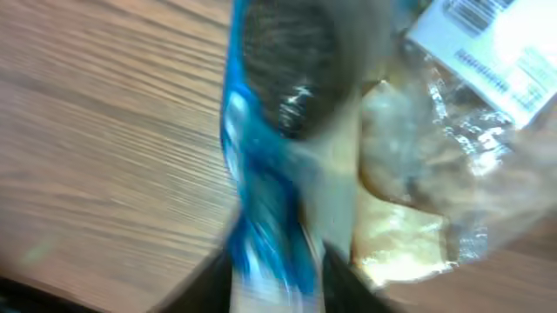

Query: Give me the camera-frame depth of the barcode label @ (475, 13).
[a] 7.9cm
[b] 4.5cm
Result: [a]
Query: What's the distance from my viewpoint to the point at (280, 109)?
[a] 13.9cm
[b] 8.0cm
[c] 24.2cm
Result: [a]
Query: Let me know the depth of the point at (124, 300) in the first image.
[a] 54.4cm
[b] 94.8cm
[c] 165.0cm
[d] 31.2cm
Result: [d]
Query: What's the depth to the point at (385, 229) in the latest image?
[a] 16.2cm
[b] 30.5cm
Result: [a]
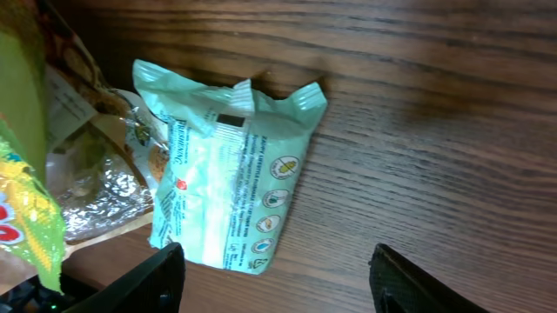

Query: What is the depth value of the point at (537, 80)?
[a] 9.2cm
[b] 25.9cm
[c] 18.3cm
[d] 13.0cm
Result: [a]
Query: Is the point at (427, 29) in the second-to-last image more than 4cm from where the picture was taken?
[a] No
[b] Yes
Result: [b]
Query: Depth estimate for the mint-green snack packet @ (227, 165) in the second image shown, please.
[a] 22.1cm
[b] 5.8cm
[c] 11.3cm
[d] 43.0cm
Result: [c]
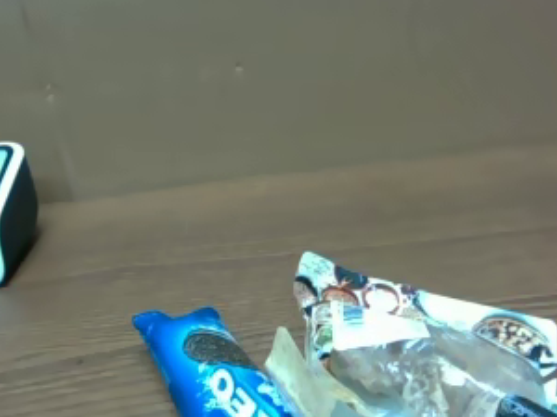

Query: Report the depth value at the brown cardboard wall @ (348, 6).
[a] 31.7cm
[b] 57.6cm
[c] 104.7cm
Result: [b]
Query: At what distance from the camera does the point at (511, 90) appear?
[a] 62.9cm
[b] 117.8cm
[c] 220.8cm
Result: [a]
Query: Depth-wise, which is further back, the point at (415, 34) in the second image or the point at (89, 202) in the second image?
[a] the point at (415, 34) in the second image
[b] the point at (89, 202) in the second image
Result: [b]
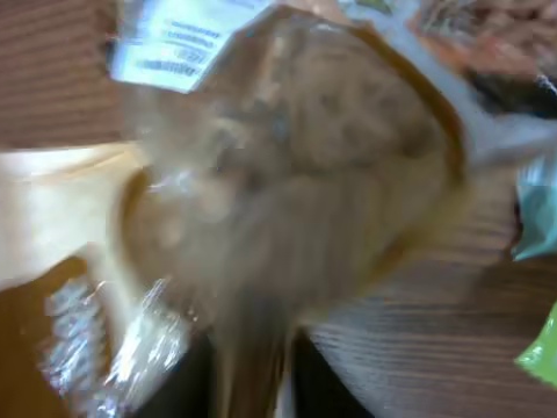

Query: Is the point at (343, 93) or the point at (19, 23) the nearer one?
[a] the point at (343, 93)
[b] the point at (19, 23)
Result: [a]
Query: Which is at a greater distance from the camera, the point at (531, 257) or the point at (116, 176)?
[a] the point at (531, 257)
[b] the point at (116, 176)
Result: [b]
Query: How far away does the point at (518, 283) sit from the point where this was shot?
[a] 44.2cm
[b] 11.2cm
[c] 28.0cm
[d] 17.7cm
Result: [d]
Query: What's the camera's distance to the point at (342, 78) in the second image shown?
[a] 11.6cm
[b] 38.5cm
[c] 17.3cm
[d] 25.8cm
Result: [a]
